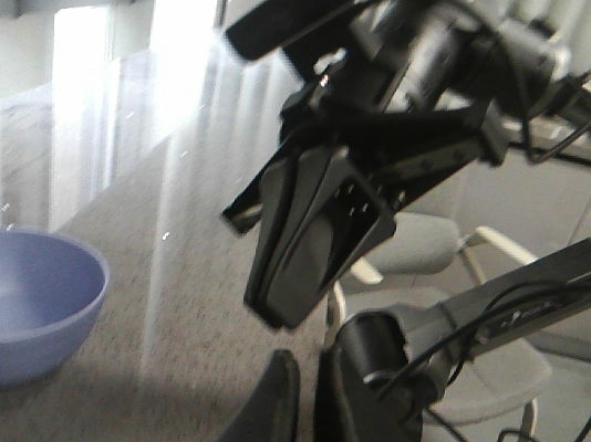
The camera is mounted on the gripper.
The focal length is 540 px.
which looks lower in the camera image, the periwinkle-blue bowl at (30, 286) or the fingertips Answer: the fingertips
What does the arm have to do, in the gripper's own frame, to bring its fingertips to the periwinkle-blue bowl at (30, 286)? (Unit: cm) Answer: left 22.6cm, down 12.8cm, forward 31.6cm
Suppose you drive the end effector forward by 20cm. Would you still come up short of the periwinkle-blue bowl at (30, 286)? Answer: yes
